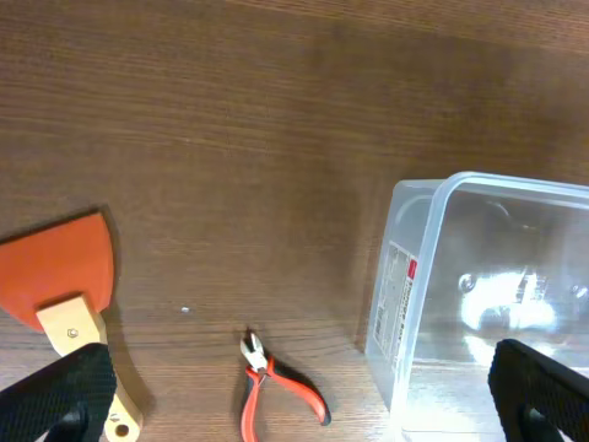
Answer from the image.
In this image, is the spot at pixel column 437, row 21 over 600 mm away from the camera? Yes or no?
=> No.
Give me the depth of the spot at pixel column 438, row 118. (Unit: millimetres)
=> The spot at pixel column 438, row 118 sits about 324 mm away.
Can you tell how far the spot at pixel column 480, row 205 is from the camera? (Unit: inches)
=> 13.5 in, roughly.
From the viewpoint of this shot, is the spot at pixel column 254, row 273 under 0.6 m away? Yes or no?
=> Yes.
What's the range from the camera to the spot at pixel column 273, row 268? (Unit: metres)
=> Around 0.326 m.
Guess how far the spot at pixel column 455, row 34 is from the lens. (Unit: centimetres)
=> It's about 31.5 cm away.
